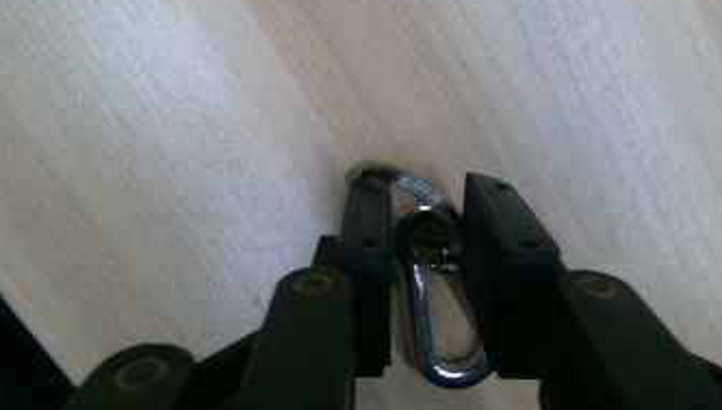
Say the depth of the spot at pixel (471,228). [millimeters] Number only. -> 88
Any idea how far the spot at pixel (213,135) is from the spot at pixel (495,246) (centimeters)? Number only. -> 7.3
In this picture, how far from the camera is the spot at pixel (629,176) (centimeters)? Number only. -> 11.3
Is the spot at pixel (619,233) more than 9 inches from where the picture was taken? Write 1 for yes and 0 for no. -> 0
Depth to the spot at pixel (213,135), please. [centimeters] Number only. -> 11.4
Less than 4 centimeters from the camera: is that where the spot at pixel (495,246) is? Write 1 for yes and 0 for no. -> 0
